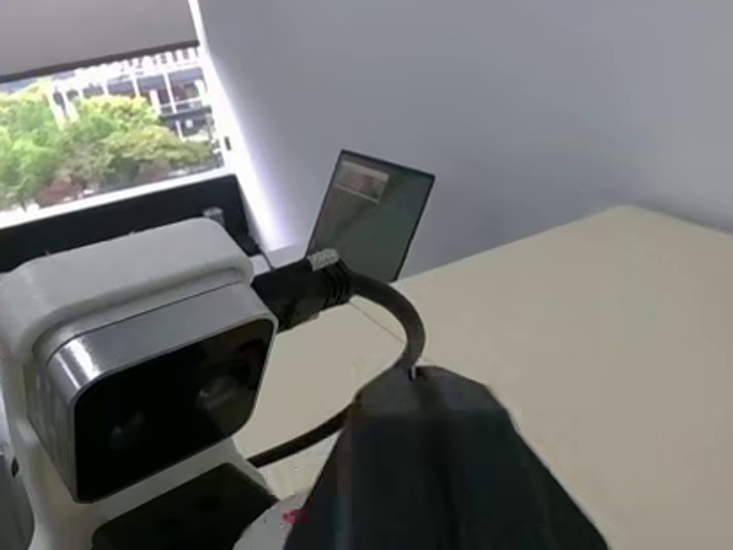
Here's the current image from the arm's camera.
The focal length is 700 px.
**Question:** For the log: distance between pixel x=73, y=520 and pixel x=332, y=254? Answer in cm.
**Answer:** ~7.8 centimetres.

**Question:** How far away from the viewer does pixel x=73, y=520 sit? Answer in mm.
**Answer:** ~135 millimetres.

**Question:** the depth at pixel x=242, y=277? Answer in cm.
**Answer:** ~13.1 centimetres.

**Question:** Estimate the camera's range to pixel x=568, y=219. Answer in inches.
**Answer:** ~38.3 inches.

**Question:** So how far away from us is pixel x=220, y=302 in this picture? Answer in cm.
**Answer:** ~12.5 centimetres.

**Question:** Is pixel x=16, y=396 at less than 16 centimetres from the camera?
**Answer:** Yes.

